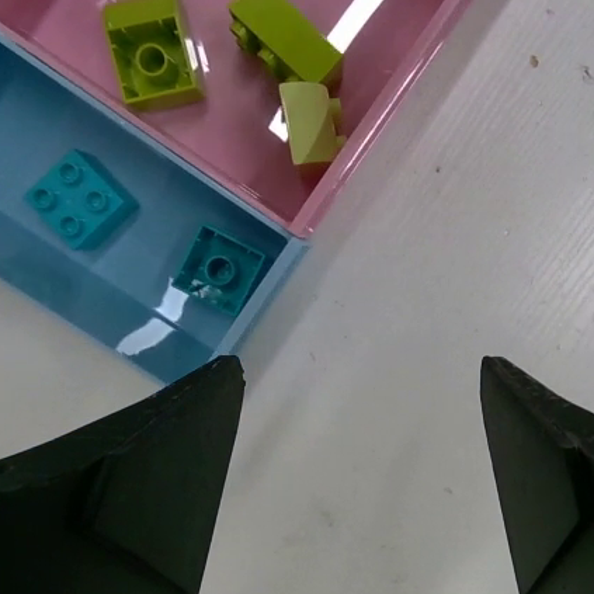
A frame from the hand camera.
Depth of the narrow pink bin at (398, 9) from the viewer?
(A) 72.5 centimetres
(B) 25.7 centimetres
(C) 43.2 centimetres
B
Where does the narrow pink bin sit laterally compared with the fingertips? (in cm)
Right by 1.6 centimetres
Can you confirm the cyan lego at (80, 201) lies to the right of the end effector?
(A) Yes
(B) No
B
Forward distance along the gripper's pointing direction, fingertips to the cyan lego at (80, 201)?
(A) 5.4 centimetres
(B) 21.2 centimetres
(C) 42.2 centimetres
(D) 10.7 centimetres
D
